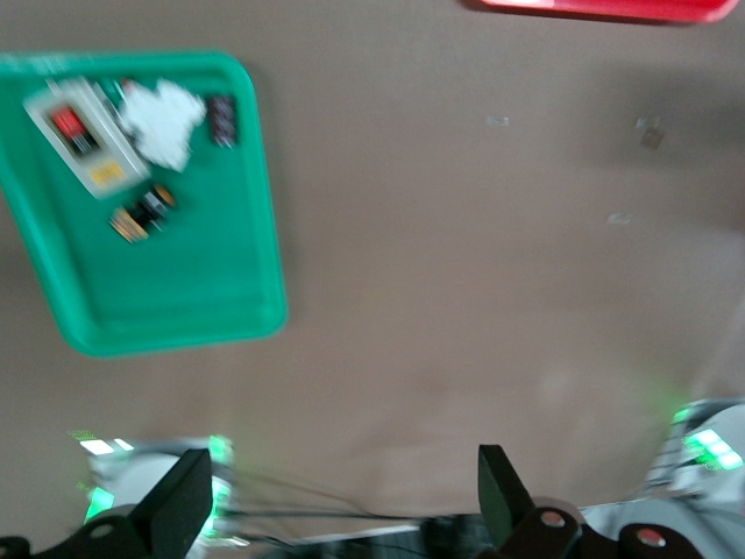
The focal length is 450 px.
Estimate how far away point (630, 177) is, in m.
0.619
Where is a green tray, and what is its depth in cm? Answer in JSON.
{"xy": [175, 291], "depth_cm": 56.5}
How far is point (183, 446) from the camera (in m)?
0.678
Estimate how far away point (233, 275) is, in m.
0.569
